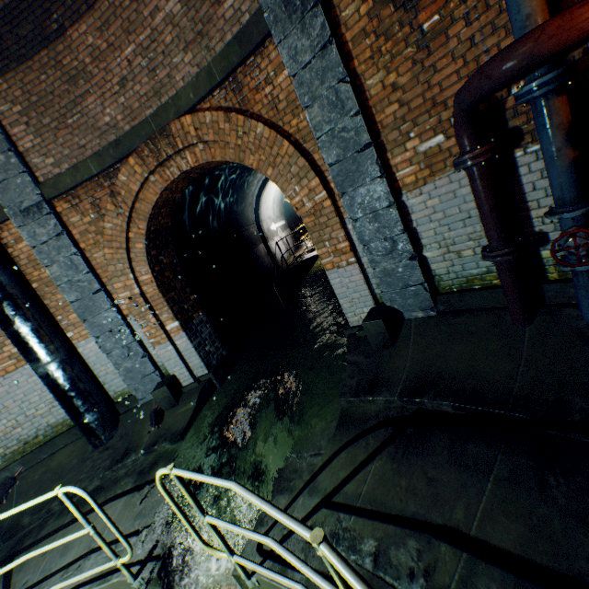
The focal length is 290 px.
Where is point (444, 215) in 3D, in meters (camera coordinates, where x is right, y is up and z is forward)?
(1.85, 0.96, 3.61)

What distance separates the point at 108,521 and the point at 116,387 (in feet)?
13.0

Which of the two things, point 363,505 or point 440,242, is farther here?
point 440,242

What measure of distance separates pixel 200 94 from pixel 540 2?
13.2ft

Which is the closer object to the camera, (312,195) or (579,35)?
(579,35)

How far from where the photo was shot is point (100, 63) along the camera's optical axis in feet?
15.6

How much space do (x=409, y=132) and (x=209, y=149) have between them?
3.10 metres

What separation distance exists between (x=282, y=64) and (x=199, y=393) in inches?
220

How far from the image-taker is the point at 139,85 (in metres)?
4.75

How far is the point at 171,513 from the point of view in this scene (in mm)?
3631

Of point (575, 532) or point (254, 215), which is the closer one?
point (575, 532)

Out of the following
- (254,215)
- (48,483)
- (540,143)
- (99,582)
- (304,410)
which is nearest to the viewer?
(540,143)

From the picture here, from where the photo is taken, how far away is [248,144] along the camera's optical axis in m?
4.43

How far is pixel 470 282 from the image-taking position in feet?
12.4

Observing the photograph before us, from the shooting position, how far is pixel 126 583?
9.98 ft

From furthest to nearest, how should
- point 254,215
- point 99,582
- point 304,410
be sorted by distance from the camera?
point 254,215
point 304,410
point 99,582

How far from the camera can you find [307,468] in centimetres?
327

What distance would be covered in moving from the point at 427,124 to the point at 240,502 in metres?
4.99

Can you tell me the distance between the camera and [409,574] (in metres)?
2.01

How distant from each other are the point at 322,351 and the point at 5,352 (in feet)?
19.9

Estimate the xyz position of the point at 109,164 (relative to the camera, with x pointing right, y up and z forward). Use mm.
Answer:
(-3232, 2270, 5133)

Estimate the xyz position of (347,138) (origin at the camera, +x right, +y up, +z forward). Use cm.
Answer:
(66, 195, 368)

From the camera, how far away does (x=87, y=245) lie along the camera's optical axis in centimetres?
559
